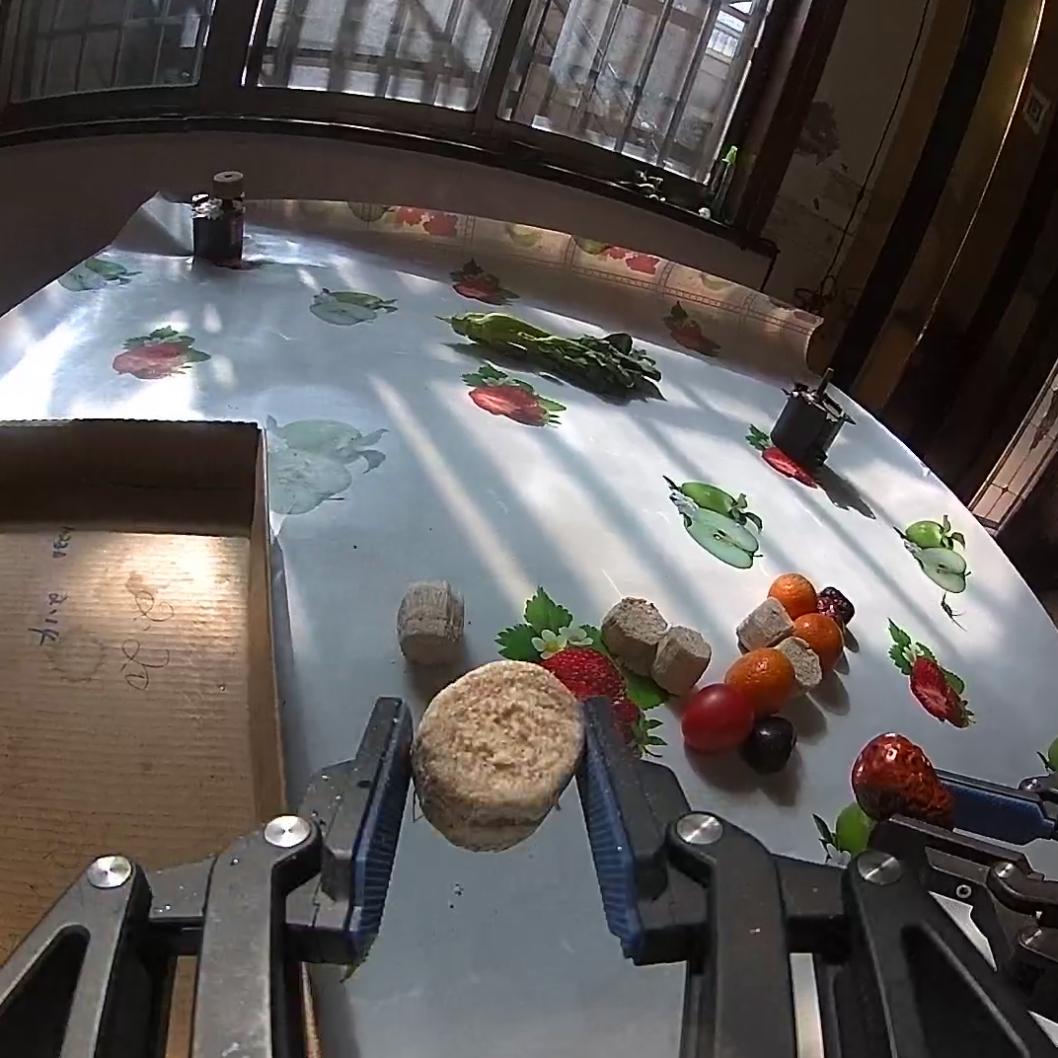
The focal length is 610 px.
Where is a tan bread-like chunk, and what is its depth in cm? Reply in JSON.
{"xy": [497, 746], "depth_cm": 10.4}
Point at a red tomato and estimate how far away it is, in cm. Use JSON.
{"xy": [717, 716], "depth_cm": 23.5}
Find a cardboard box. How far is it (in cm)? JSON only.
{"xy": [27, 680], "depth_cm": 18.0}
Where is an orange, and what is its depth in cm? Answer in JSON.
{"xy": [761, 675], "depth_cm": 25.0}
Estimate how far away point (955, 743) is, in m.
0.286
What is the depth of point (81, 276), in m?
0.430
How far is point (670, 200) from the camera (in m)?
1.245
